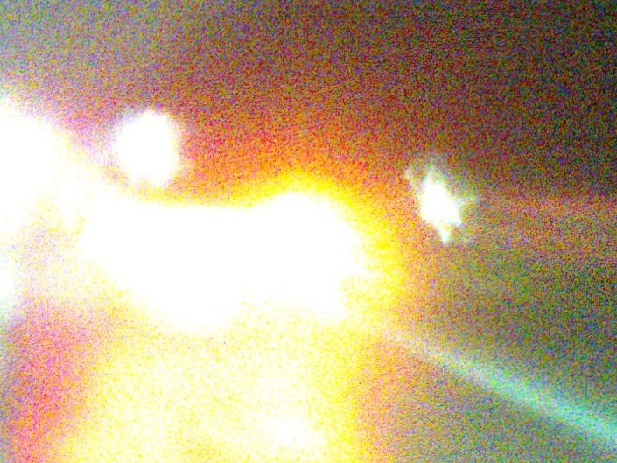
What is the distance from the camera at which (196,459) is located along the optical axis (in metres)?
23.9

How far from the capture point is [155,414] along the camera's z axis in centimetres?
2410

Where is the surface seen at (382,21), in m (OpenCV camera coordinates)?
(0.59, -1.66, 23.99)

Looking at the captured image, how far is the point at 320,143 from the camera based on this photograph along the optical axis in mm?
23956

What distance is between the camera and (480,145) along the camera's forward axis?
79.5 ft

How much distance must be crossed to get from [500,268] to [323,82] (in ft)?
6.75

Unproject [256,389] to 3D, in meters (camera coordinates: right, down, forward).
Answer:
(-0.41, 1.26, 24.15)

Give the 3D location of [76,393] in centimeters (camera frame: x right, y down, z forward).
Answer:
(-184, 128, 2379)

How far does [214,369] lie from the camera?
2423cm

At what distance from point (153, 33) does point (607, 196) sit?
12.8 feet

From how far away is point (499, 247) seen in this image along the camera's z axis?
24220mm

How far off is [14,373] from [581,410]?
6.03 metres

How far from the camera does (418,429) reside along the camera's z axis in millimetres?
23950

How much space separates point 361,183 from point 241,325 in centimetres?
162

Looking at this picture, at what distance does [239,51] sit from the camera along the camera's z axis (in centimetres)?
2395

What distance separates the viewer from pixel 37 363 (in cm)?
2396

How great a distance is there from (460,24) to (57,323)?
4.01 meters

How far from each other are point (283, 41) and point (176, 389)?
290 centimetres
